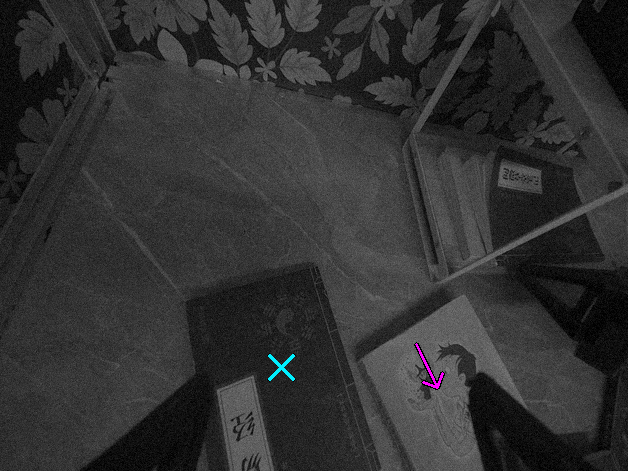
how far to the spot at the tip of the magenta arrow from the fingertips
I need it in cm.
22.1 cm

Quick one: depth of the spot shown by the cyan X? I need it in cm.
24.0 cm

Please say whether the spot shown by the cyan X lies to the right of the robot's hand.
No

